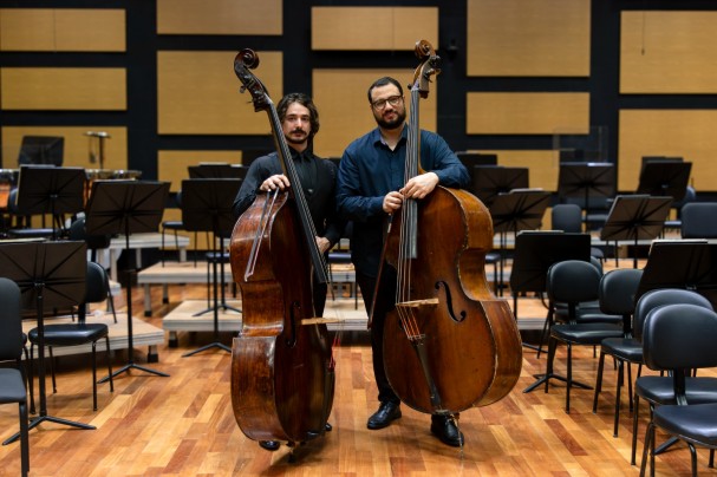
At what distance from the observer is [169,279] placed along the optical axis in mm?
6552

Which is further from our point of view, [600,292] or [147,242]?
[147,242]

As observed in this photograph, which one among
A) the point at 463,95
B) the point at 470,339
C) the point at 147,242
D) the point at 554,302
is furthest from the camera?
the point at 463,95

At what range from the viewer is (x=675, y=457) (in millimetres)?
3291

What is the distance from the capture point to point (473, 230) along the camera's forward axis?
2990mm

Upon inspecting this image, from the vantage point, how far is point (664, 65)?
9.14 metres

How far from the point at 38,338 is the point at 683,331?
2.83m

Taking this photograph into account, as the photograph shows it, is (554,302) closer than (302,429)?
No

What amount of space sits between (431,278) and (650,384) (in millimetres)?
934

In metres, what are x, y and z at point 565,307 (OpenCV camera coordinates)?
(1.25, 0.42, 4.85)

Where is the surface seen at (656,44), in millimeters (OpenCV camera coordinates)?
(3384, -2209, 9105)

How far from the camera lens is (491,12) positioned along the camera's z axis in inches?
357

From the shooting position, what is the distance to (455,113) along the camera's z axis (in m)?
9.18

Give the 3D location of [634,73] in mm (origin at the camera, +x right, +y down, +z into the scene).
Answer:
(3143, -1873, 9106)

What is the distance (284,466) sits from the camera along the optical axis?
10.4ft

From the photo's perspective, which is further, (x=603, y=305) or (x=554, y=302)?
(x=554, y=302)

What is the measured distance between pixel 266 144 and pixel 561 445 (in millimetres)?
6466

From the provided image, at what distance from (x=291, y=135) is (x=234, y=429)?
4.63 feet

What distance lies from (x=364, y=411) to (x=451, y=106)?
579cm

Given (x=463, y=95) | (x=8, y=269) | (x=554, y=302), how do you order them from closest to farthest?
(x=8, y=269) < (x=554, y=302) < (x=463, y=95)

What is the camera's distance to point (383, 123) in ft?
11.0

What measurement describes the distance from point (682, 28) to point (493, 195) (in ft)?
13.9

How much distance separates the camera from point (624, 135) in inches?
361
